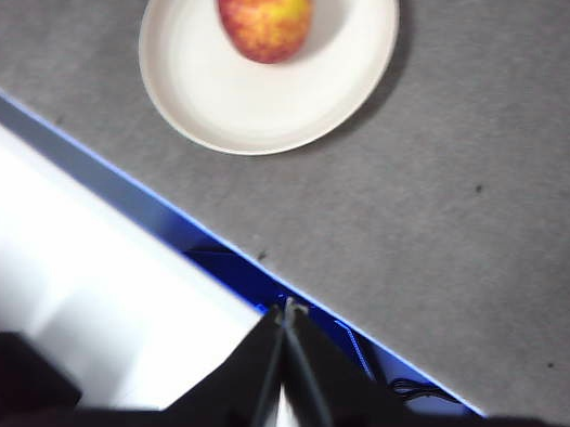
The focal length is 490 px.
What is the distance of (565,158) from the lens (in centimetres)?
33.5

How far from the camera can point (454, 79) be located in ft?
1.190

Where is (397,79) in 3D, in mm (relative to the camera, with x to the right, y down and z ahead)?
(85, -102, 373)

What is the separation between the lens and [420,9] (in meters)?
0.379

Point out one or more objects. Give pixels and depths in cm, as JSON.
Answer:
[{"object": "apple", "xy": [266, 10], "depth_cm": 33.2}, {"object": "plate", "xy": [217, 94], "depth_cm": 39.7}]

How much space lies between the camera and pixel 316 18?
0.394 m

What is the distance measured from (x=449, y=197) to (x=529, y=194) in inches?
2.06

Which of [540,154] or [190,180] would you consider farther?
[190,180]

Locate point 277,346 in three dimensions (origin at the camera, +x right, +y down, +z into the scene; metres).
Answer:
(-0.002, 0.029, 0.107)

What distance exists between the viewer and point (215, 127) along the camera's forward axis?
1.264ft

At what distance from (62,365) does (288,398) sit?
327 mm

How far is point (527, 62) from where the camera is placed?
35.3 centimetres

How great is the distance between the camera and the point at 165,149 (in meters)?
0.402

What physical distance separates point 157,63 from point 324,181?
0.171m

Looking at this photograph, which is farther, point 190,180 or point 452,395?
point 190,180

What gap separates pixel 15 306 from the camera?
1.304ft

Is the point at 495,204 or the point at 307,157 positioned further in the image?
the point at 307,157

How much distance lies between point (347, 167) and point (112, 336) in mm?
221
